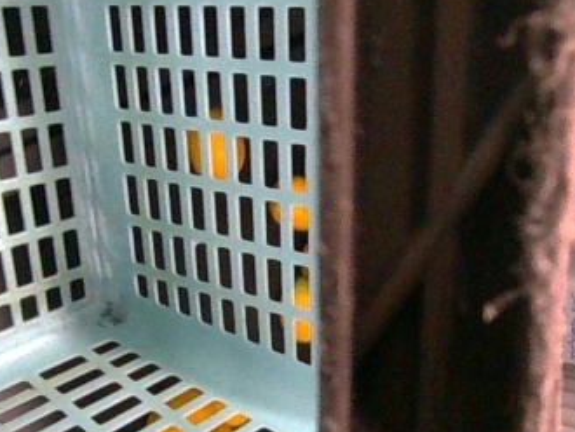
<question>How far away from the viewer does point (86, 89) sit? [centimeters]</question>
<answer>approximately 35 cm</answer>
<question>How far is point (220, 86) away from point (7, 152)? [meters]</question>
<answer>approximately 0.11 m</answer>
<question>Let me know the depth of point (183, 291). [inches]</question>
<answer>approximately 14 in</answer>
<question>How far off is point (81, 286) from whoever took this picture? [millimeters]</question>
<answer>approximately 373 mm</answer>
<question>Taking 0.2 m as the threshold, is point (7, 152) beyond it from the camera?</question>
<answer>yes</answer>
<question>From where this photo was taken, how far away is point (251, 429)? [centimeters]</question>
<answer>approximately 31 cm</answer>
